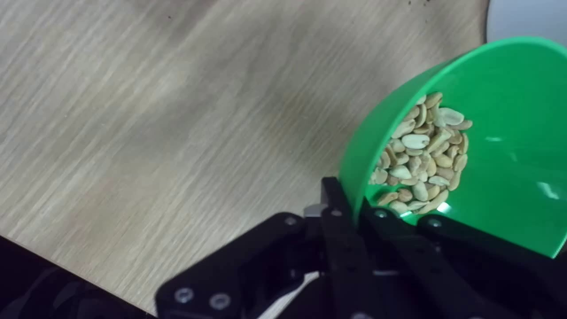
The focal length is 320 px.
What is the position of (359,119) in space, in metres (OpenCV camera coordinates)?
(0.058, -0.032, 0.248)

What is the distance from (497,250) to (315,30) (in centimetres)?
17.5

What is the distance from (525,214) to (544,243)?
18 mm

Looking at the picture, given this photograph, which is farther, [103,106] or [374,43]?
[374,43]

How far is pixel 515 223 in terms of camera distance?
0.652 ft

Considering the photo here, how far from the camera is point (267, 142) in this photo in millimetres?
234

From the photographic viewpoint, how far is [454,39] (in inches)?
9.92

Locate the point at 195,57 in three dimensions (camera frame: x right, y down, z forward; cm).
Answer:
(-5.7, -6.7, 20.9)

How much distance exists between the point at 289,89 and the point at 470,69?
110mm

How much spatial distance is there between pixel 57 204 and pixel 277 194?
0.475ft

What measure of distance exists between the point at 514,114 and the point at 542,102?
16 millimetres

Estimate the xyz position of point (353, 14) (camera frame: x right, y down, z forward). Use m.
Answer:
(0.049, -0.103, 0.228)

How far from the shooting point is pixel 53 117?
0.646 feet

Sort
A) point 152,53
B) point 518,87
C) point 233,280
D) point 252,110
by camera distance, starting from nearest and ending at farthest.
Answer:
point 233,280, point 518,87, point 152,53, point 252,110

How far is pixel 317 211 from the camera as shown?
0.14m

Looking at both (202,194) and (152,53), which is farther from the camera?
(202,194)

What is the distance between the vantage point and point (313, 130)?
240 mm

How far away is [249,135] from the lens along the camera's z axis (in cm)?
22.9

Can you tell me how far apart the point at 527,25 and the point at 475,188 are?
14.0cm

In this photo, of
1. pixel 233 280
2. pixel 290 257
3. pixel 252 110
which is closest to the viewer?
pixel 233 280

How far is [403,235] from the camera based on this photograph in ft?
0.35

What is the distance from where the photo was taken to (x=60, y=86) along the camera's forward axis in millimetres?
194
